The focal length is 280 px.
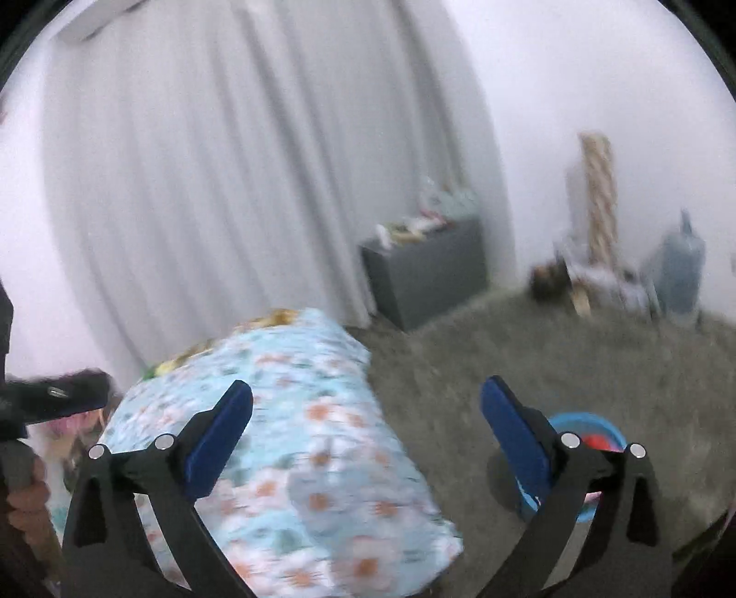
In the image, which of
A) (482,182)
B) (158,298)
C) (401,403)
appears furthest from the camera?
(482,182)

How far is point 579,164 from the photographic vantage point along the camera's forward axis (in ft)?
3.699

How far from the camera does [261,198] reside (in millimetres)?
1123

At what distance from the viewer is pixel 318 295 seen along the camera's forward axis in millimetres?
1299

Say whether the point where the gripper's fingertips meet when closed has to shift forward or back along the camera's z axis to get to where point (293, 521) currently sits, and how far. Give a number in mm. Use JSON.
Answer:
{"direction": "forward", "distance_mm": 72}

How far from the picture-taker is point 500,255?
137.5 cm

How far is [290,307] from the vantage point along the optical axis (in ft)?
4.341

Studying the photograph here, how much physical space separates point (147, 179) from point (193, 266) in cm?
48.5

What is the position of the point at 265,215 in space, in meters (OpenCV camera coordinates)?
(-0.443, -0.392, 1.160)

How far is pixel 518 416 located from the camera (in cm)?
7.7

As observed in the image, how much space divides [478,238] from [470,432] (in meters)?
0.944

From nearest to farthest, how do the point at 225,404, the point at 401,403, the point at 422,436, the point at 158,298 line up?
the point at 225,404 < the point at 422,436 < the point at 401,403 < the point at 158,298

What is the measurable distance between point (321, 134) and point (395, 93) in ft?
1.653

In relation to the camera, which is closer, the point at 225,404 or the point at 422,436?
the point at 225,404

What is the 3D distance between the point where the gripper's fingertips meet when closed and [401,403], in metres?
0.889

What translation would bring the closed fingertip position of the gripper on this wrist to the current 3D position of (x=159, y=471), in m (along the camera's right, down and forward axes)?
(-0.054, 0.007, -0.080)

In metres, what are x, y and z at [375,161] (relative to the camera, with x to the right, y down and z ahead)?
(0.051, -0.724, 1.306)

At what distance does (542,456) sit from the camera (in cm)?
6.0

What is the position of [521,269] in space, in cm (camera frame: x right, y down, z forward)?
(83.1, -18.6, 133.7)

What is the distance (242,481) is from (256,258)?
1.077 meters

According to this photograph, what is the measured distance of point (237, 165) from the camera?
1.043 m

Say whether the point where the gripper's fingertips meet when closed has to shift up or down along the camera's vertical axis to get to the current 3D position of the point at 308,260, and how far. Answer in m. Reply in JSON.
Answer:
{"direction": "up", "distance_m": 0.231}

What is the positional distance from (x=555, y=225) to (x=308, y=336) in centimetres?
152.4

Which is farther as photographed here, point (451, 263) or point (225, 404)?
point (451, 263)

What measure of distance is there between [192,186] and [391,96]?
3.559 ft

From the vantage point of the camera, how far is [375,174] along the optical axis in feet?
4.374

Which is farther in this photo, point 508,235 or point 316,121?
point 508,235
